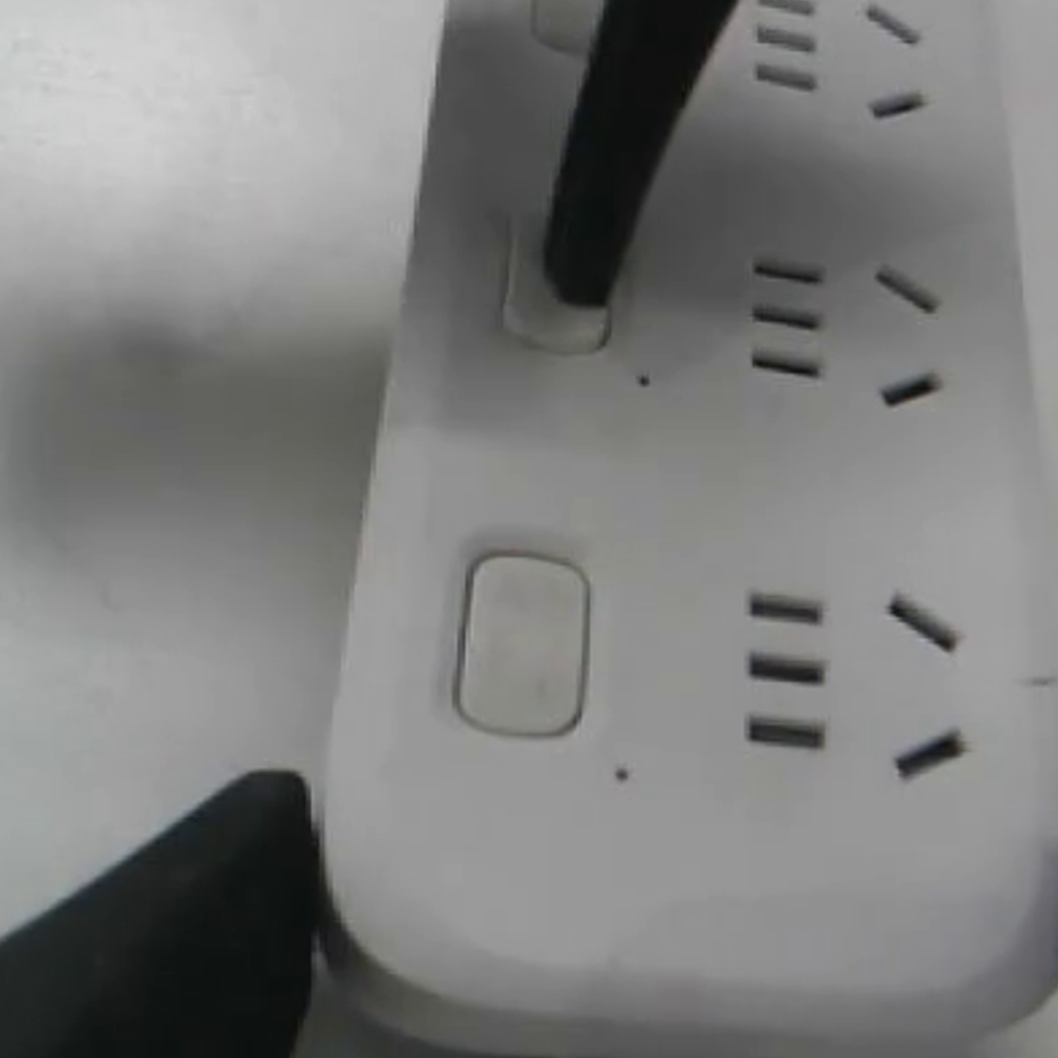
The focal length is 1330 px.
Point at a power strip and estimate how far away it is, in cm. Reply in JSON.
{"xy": [704, 788], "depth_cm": 11.9}
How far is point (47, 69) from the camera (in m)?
0.174
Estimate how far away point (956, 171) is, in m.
0.161
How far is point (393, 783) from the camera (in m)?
0.116
